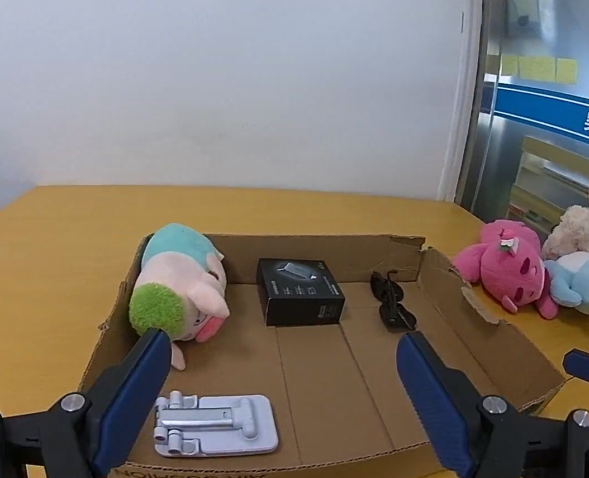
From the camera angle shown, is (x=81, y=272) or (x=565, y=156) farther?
(x=565, y=156)

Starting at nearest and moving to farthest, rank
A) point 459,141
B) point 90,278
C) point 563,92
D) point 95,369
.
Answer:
point 95,369, point 90,278, point 563,92, point 459,141

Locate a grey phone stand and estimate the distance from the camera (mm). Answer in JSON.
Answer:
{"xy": [217, 423], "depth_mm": 260}

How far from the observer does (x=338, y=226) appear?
2.578 ft

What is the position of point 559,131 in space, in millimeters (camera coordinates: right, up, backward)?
(727, 290, -698)

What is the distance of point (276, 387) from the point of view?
33.5cm

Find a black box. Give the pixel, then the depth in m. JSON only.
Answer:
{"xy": [300, 291], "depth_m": 0.430}

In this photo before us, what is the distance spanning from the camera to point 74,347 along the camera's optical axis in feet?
1.110

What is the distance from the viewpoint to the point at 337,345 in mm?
408

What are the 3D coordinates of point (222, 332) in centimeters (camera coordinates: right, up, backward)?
(-8.8, -11.5, -40.4)

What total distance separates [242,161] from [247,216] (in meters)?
0.244

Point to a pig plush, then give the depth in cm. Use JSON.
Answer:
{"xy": [180, 291], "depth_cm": 32.1}

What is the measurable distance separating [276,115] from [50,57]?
696 mm

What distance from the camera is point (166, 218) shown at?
2.347 ft

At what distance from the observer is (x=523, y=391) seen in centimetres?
30.3

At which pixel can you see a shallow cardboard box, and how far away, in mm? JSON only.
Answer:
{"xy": [498, 330], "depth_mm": 365}

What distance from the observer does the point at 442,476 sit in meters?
0.247

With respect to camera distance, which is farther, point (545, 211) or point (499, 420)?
point (545, 211)

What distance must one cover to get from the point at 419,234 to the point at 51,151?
1050 mm

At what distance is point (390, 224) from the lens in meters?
0.835

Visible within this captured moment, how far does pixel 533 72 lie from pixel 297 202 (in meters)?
0.826
